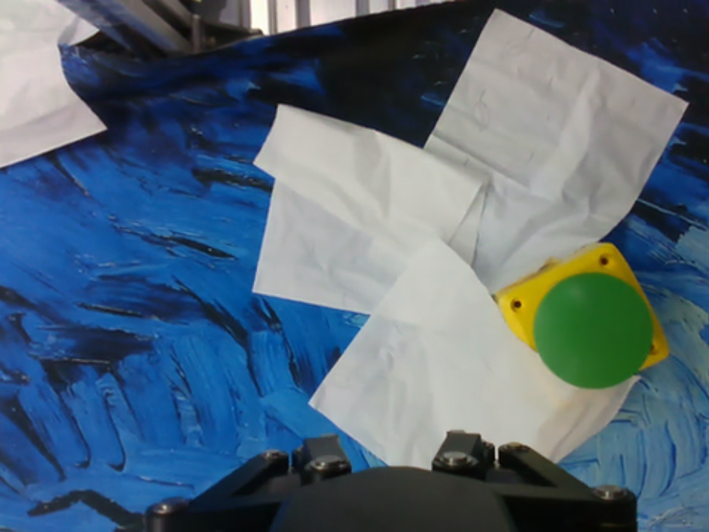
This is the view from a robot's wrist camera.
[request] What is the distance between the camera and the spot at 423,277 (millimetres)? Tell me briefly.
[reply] It's about 429 mm away.
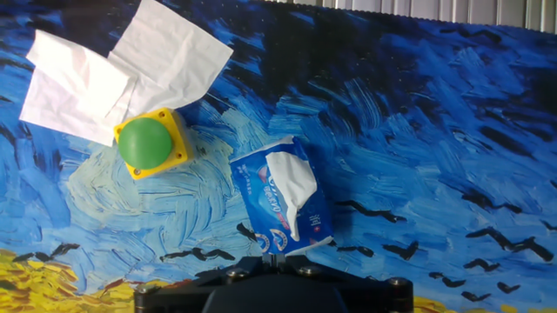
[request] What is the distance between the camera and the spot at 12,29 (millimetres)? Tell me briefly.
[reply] It's about 536 mm away.
